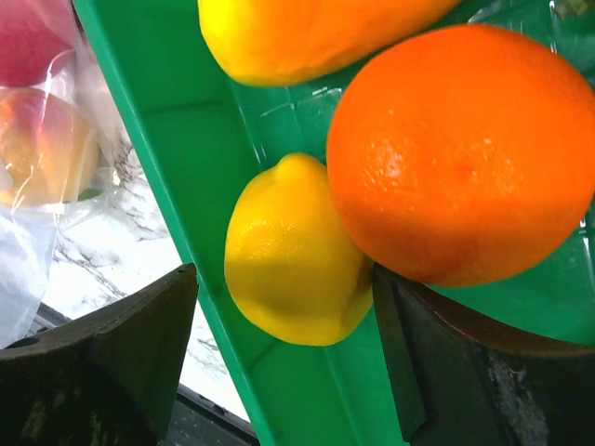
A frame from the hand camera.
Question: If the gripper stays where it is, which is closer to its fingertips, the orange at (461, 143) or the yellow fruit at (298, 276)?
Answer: the yellow fruit

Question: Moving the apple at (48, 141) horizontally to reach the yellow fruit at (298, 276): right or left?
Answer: right

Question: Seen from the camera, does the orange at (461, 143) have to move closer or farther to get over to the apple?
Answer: farther

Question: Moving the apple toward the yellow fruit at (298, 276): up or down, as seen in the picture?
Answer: down

